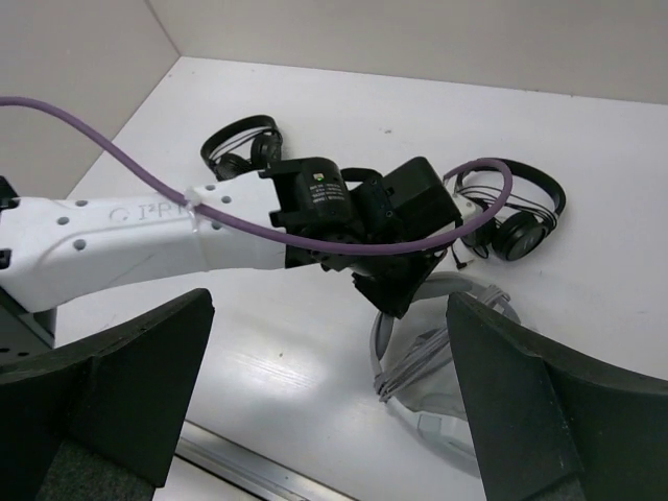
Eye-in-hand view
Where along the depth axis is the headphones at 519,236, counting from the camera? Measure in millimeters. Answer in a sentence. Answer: From where the picture was taken, the headphones at 519,236 is about 524 millimeters away.
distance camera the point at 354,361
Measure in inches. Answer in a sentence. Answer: From where the picture was taken, the point at 354,361 is about 21.2 inches away.
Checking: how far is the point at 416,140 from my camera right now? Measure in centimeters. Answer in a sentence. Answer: Relative to the camera, the point at 416,140 sits at a depth of 71.1 centimeters.
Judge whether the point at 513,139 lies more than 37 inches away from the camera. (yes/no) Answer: no
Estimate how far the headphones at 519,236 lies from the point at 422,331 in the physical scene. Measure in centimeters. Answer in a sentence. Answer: Between the point at 422,331 and the headphones at 519,236, the distance is 17.5 centimeters.
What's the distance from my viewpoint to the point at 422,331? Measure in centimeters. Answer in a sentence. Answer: Measured from the camera, the point at 422,331 is 54.2 centimeters away.
